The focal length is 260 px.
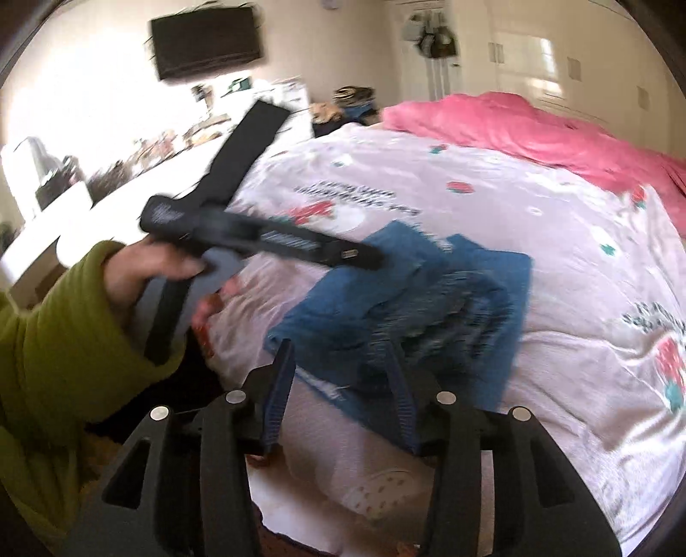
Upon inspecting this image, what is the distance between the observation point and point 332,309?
0.226 meters

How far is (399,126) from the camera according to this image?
89.6 cm

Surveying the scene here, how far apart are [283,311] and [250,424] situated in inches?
8.09

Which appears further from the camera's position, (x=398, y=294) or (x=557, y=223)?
(x=557, y=223)

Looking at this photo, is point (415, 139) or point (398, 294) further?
point (415, 139)

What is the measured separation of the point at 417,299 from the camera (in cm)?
19.9

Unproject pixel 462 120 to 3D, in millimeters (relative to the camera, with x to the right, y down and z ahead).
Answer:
(398, -527, 673)

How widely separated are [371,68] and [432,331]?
3.263m

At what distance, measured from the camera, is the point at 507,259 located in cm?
24.2

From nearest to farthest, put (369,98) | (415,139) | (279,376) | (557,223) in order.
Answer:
1. (279,376)
2. (557,223)
3. (415,139)
4. (369,98)

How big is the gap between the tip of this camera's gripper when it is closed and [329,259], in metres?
0.056

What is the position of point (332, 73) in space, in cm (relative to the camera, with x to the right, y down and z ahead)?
(-8.4, -197.5, 191.9)

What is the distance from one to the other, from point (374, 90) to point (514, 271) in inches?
99.93

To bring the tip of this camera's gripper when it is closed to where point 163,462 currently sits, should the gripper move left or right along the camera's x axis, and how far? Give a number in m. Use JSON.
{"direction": "left", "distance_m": 0.049}

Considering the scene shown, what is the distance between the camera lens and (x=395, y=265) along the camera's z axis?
0.234 m

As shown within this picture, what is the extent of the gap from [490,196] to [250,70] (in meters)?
1.893

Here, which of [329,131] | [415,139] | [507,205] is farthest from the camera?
[329,131]

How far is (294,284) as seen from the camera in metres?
0.298

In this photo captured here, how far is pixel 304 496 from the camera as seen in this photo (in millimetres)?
434

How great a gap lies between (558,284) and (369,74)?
123.01 inches

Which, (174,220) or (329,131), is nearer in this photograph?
(174,220)

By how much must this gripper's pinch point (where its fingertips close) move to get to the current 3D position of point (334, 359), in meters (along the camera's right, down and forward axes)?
(-0.006, 0.024, 0.070)

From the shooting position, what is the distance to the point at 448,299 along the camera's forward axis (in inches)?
7.43

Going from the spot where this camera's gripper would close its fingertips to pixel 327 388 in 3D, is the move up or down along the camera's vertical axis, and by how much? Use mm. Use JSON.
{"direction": "down", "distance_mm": 46}

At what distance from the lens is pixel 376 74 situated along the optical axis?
236.2 centimetres

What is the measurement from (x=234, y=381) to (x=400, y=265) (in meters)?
0.207

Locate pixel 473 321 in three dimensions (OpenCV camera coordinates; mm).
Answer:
(103, 31, 185)
